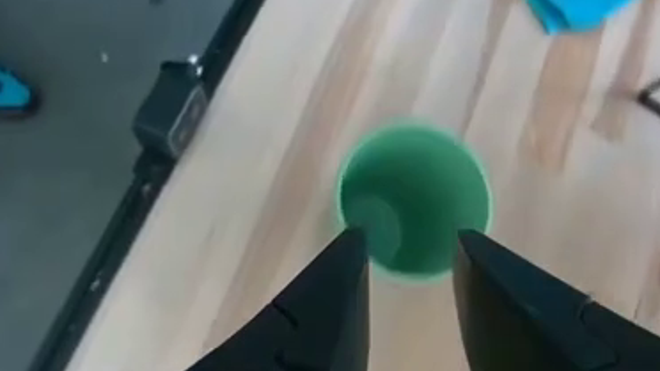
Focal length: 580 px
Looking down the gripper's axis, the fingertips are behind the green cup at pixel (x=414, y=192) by 256 millimeters.
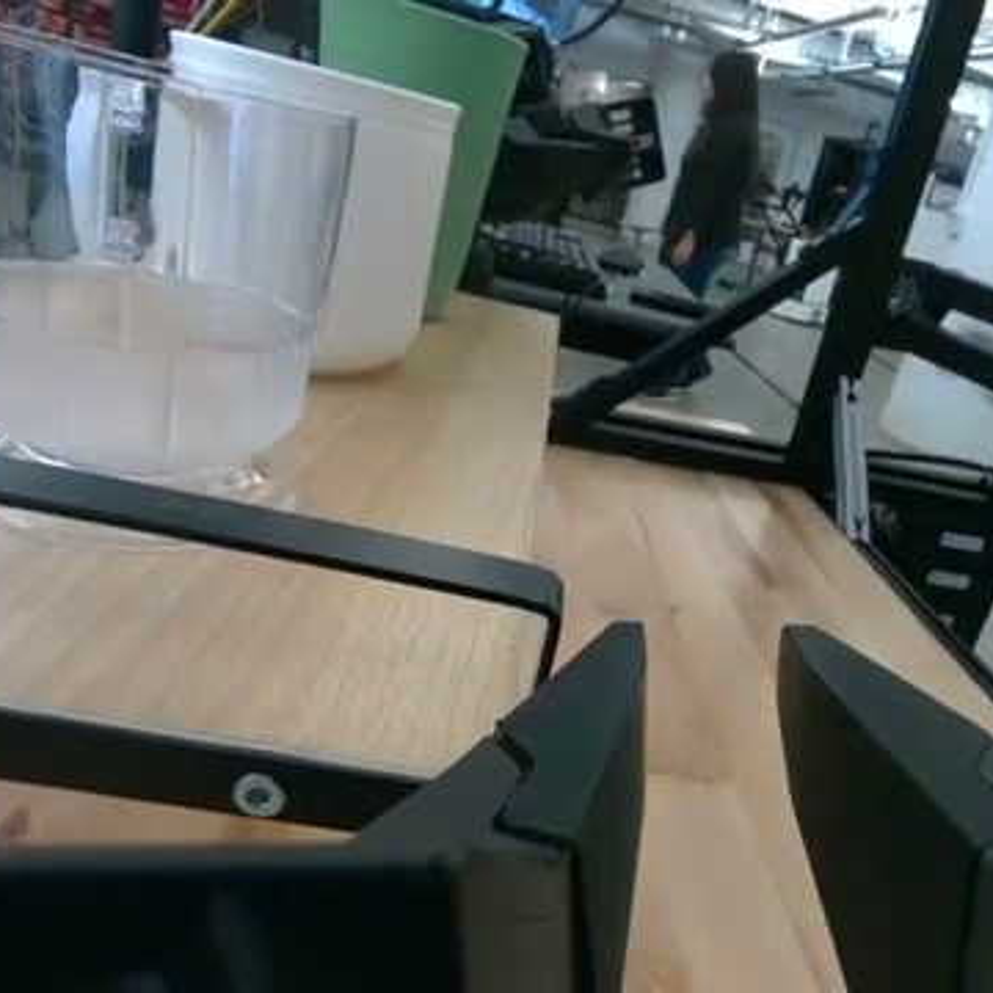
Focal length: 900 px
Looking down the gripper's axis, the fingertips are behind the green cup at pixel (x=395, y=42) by 333 millimeters.
